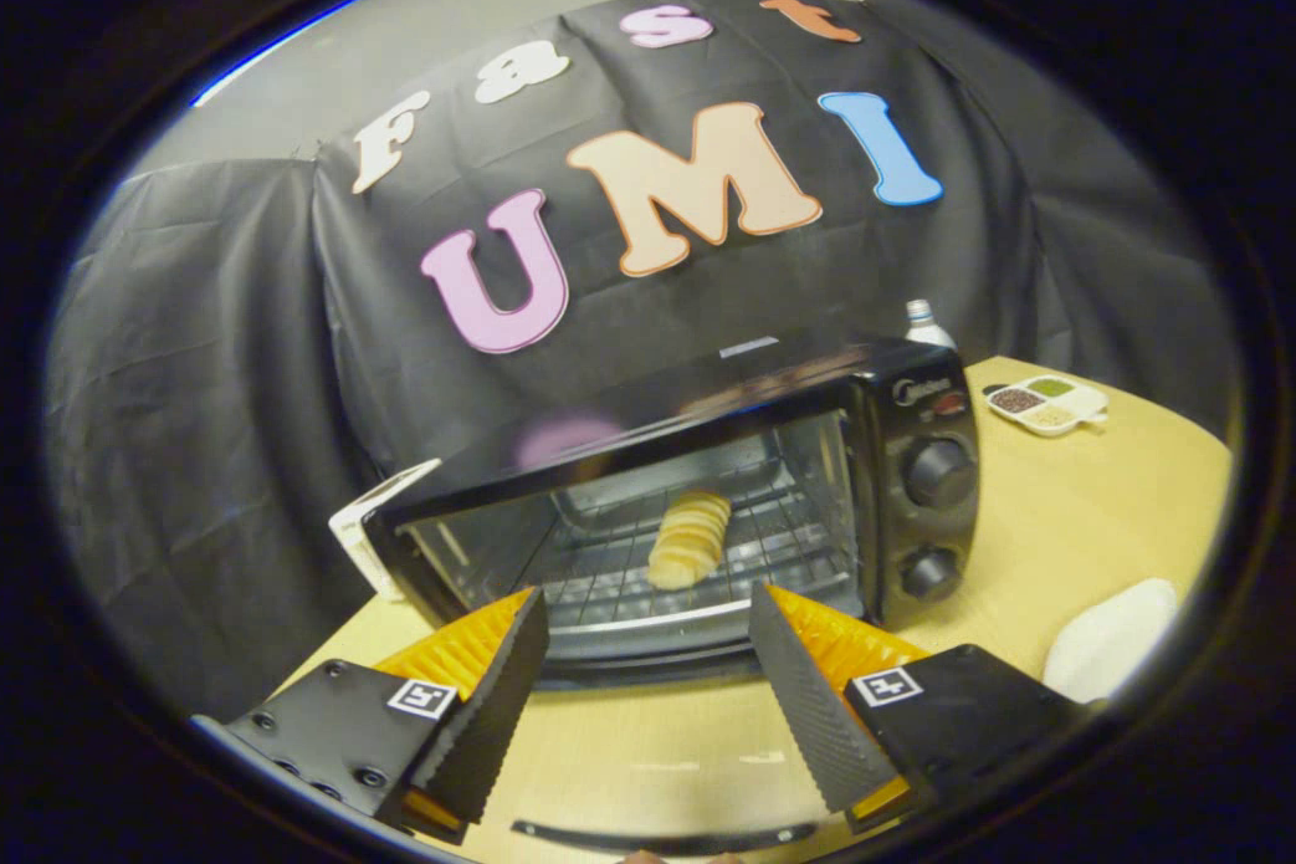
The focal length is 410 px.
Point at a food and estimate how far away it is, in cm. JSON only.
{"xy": [690, 540], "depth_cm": 24.6}
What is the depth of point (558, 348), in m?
0.678
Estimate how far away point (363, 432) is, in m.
0.771
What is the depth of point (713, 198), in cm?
53.3
